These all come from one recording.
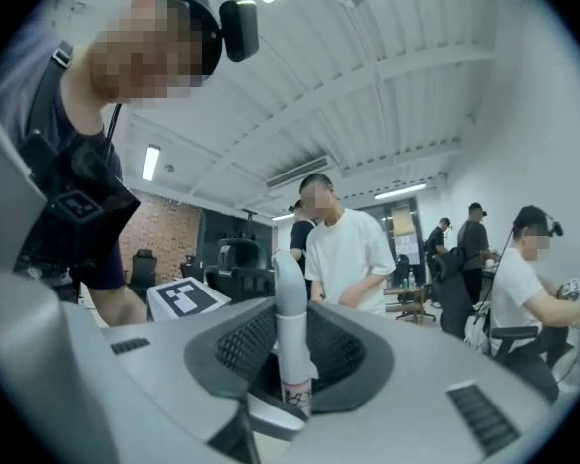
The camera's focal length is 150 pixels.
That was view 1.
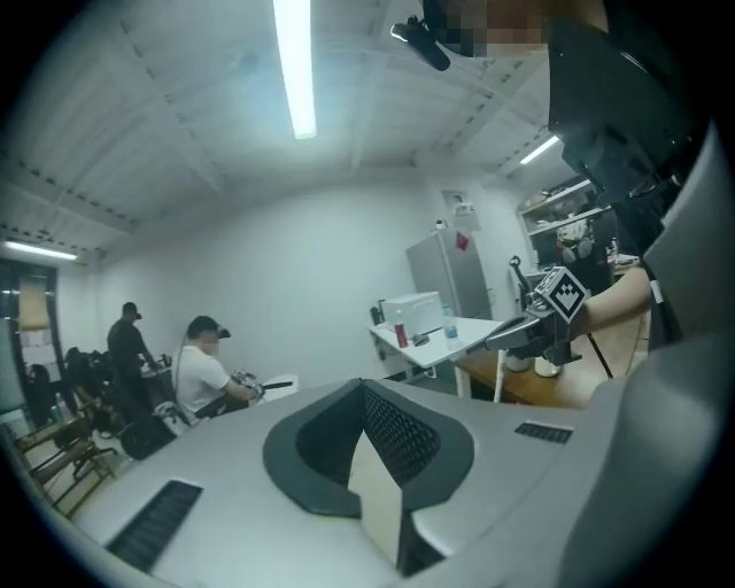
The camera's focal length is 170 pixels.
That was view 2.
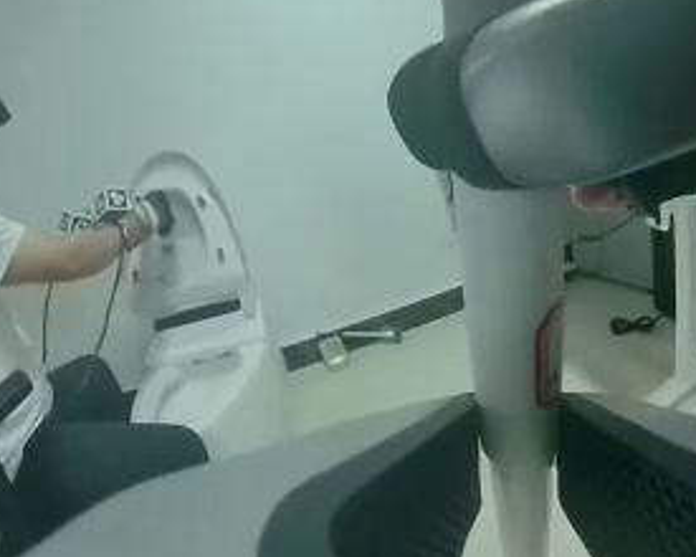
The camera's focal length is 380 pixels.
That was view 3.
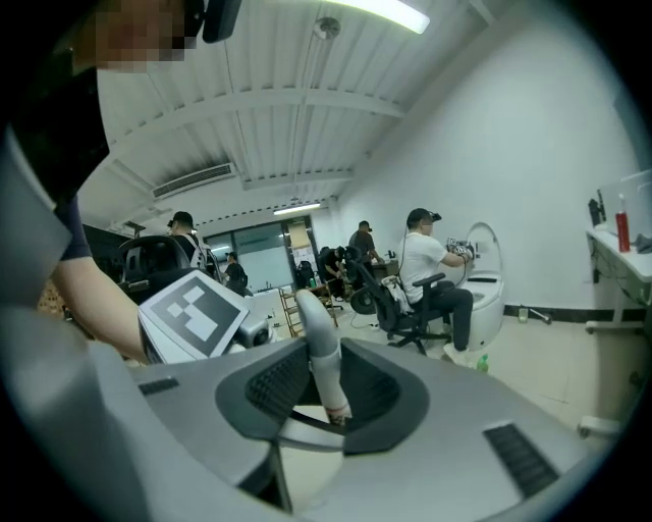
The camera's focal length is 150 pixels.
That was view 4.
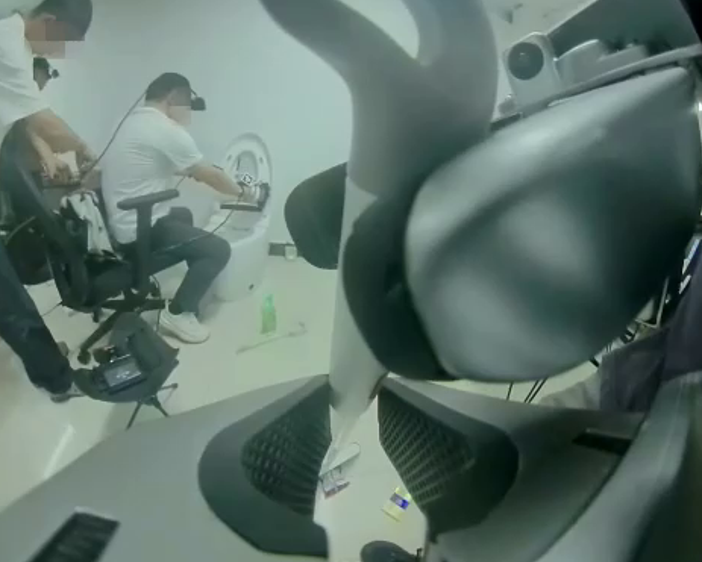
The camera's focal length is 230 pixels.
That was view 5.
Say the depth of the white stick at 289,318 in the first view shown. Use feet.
In camera coordinates, the white stick at 289,318 in the first view shown has a depth of 0.3 feet.
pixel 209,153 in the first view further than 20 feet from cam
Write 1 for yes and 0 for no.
0
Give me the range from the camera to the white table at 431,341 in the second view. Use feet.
From the lens, the white table at 431,341 in the second view is about 3.1 feet away.
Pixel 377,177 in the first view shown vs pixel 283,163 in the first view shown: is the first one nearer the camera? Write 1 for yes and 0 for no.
0
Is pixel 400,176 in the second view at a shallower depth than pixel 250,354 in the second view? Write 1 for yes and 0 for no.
0
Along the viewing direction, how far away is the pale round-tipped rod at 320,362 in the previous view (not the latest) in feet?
From where the picture was taken, the pale round-tipped rod at 320,362 in the previous view (not the latest) is about 0.3 feet away.
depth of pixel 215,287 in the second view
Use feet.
Pixel 215,287 in the second view sits 5.3 feet from the camera.
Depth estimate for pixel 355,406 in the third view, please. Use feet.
The camera is separated from pixel 355,406 in the third view by 4.9 feet.
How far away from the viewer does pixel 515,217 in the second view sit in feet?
The range from the camera to pixel 515,217 in the second view is 8.0 feet.
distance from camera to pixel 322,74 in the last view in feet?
The range from the camera to pixel 322,74 in the last view is 4.3 feet.
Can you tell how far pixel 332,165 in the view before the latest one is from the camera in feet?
The distance from the camera to pixel 332,165 in the view before the latest one comes out to 9.9 feet.
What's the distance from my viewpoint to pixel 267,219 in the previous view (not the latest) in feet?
The depth at pixel 267,219 in the previous view (not the latest) is 14.4 feet.
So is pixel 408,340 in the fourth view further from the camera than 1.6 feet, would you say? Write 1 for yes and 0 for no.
1
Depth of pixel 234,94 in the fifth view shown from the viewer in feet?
Pixel 234,94 in the fifth view shown sits 4.2 feet from the camera.
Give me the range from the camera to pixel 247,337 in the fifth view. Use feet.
Measured from the camera, pixel 247,337 in the fifth view is 3.7 feet away.
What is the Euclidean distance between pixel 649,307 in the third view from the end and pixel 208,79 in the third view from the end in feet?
Going straight from pixel 649,307 in the third view from the end to pixel 208,79 in the third view from the end covers 6.6 feet.
